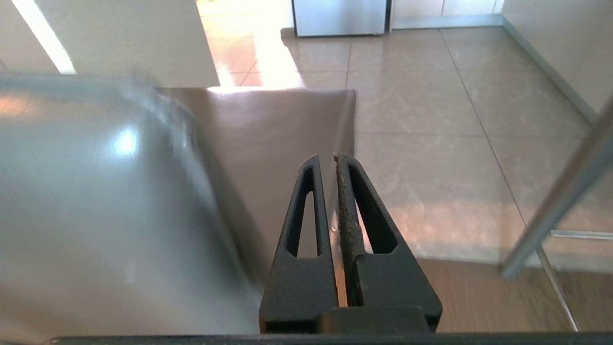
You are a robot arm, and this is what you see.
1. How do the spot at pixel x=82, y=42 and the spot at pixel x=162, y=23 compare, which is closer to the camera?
The spot at pixel x=82, y=42
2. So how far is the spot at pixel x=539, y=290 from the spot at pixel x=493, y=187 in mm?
371mm
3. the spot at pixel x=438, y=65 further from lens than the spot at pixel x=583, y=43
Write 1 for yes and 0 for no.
1
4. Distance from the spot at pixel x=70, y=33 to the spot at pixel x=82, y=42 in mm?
26mm
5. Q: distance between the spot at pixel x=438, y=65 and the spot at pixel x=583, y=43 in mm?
617mm
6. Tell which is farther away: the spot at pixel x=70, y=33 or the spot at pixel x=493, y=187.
The spot at pixel x=493, y=187
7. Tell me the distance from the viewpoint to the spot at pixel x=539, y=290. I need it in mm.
784mm
